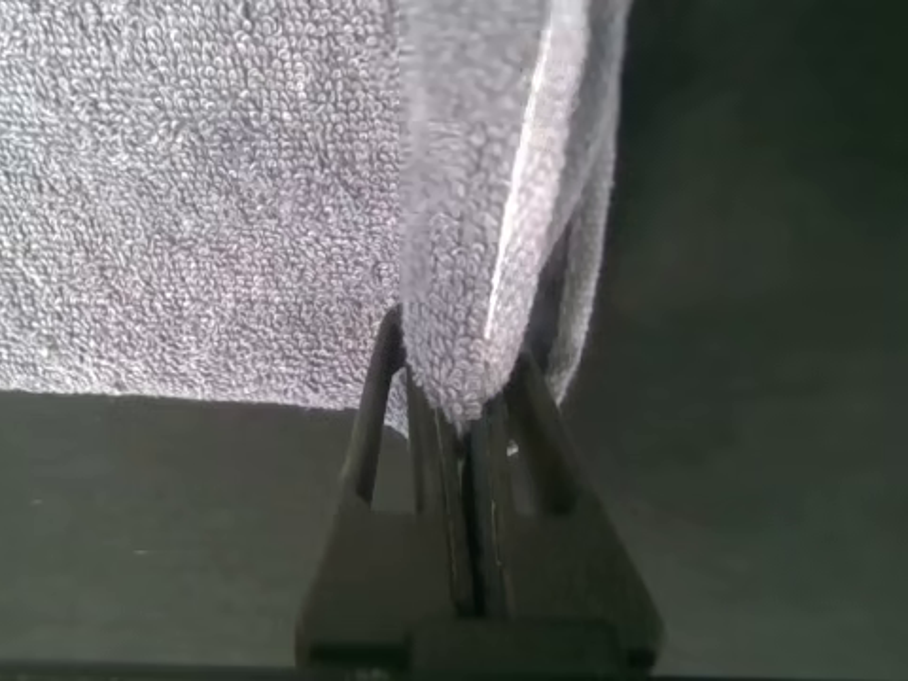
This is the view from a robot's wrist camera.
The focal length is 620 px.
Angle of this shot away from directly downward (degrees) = 30
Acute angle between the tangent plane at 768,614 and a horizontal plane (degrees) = 0
